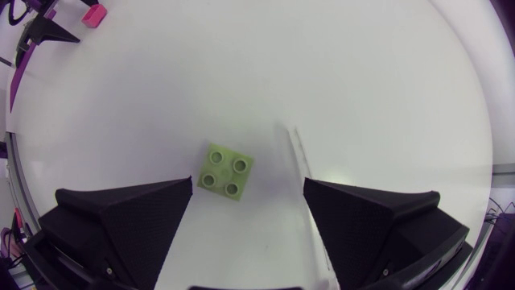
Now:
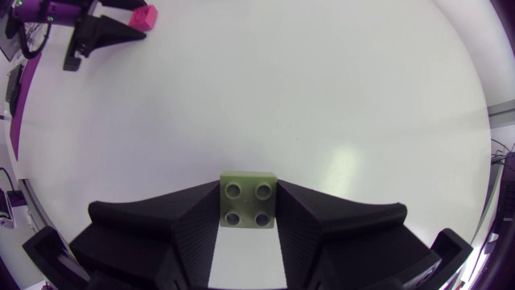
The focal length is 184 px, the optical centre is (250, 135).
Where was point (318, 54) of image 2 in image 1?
[327, 71]
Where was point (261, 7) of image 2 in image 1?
[274, 6]
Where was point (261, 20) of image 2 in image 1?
[270, 20]
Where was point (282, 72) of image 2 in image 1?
[278, 84]
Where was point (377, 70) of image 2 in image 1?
[393, 105]
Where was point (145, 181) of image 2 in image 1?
[106, 170]
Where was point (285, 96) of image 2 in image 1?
[274, 112]
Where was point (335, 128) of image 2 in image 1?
[326, 164]
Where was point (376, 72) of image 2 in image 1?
[390, 106]
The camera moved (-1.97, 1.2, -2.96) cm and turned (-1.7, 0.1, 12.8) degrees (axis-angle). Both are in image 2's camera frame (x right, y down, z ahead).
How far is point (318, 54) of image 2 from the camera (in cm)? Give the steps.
Match in image 1: (327, 71)
Lens distortion: too large to triangulate
Depth by eye ≈ 17.6 cm
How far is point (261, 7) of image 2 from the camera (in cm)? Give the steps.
Match in image 1: (274, 6)
Lens distortion: too large to triangulate
Depth by eye ≈ 18.5 cm
